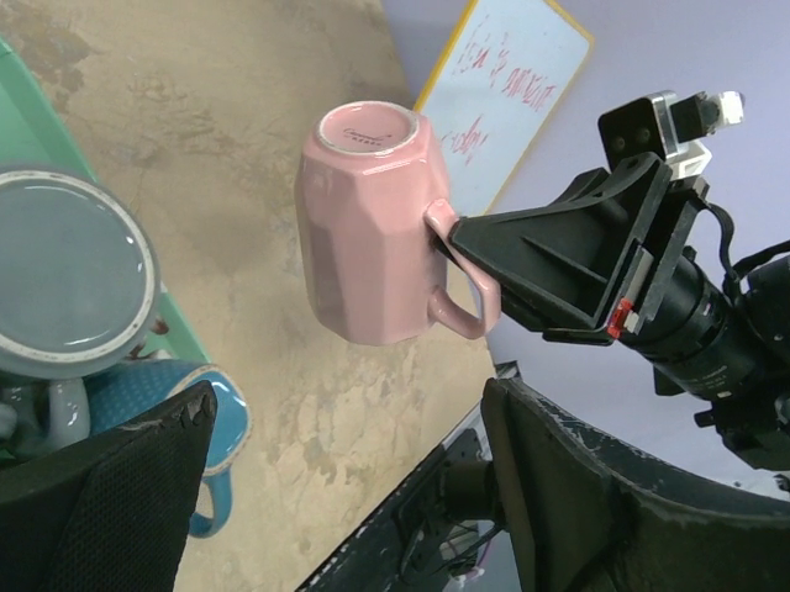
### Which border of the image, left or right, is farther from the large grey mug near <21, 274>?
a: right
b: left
a

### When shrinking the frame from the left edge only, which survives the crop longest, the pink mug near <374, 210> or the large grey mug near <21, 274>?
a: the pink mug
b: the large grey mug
a

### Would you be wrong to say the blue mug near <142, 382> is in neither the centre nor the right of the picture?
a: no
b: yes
a

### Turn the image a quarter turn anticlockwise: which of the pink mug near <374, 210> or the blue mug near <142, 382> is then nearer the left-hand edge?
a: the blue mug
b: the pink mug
b

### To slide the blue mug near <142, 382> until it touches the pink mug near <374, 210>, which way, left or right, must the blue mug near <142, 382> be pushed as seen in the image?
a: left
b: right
b

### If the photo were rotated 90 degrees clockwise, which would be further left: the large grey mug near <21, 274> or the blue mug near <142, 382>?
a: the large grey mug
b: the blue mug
b

